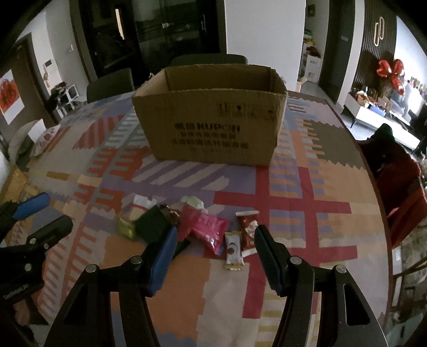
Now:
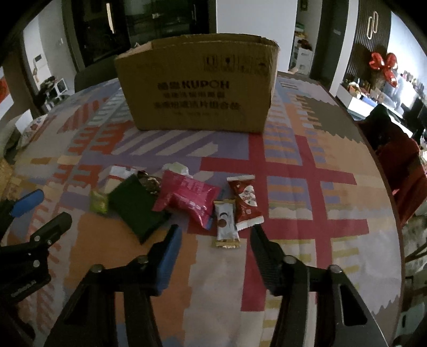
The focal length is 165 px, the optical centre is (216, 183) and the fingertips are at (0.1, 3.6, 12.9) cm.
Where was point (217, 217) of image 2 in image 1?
[227, 245]
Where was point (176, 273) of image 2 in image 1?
[192, 288]
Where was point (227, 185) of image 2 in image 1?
[236, 219]
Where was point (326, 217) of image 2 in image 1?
[318, 246]
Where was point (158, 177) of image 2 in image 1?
[178, 210]
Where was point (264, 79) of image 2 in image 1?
[272, 123]
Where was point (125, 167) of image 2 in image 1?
[147, 196]
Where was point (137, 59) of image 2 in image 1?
[154, 100]
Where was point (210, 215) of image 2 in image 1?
[221, 244]
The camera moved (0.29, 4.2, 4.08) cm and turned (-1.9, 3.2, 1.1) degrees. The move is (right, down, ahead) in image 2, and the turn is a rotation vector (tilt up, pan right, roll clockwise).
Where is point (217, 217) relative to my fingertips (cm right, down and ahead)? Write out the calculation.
In image 1: (227, 245)
Lens distortion: too large to triangulate
Depth by eye ≈ 18.0 cm
Right of the camera = (x − centre x) × depth / focal length = (217 − 216) × 18.0 / 165 = 0.1 cm
Down from the camera = (y − centre y) × depth / focal length = (217 − 183) × 18.0 / 165 = 3.7 cm
From the fingertips = (right, down, depth) − fingertips = (0.1, 3.7, 18.0) − (0.1, 3.6, 12.9) = (0.0, 0.1, 5.1) cm
Between the fingers? no
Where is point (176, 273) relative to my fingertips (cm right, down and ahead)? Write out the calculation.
In image 1: (192, 288)
Lens distortion: too large to triangulate
Depth by eye ≈ 15.3 cm
Right of the camera ≈ -4.3 cm
Down from the camera ≈ 9.6 cm
From the fingertips = (right, down, depth) − fingertips = (-4.3, 9.6, 15.3) − (0.1, 3.6, 12.9) = (-4.4, 6.0, 2.4) cm
Between the fingers? no
